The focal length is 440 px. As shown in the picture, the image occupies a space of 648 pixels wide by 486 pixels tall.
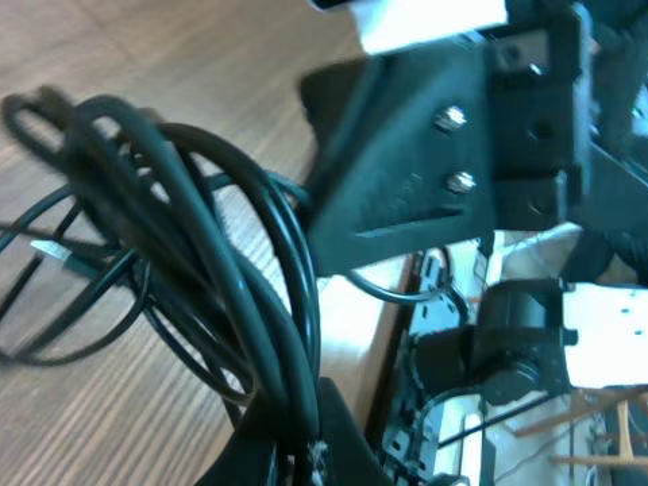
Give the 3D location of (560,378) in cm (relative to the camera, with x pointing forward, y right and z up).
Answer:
(32.5, 17.2, -9.9)

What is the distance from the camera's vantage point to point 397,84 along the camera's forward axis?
126 mm

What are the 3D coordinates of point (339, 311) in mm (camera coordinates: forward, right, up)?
(421, 14, -65)

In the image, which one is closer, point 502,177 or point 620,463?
point 502,177

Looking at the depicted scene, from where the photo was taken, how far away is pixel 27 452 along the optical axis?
23.0 cm

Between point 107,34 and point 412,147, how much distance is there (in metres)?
0.344

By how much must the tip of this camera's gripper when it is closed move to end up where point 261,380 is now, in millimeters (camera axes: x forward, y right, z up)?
(-21, -5, 11)

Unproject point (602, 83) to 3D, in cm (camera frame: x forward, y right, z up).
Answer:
(18.4, 11.4, 6.5)

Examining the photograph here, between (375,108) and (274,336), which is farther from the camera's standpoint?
(375,108)

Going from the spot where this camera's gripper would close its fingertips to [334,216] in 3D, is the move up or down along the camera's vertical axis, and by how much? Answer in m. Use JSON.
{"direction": "up", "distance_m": 0.041}

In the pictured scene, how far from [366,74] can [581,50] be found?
2.47 inches

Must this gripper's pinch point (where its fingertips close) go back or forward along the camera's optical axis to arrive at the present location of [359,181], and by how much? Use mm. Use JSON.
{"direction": "forward", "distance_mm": 23}

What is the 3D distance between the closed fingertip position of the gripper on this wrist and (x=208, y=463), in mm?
239

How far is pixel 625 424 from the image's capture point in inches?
84.91

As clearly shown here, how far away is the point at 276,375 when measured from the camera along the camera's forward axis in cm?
7.4

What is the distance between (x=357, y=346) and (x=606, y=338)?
0.201 meters

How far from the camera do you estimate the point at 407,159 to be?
12.8 centimetres

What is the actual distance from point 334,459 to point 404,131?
9.1 cm

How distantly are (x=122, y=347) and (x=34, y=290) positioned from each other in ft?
0.210

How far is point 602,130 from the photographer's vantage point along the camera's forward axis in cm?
19.4

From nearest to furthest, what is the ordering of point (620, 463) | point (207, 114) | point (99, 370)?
point (99, 370) < point (207, 114) < point (620, 463)

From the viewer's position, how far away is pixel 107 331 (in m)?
0.278

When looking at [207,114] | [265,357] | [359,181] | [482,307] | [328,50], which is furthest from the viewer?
[328,50]

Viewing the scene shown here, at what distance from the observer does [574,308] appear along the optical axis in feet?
1.072

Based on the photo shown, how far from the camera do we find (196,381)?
0.306 m

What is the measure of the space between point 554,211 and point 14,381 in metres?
0.280

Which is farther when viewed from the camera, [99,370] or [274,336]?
[99,370]
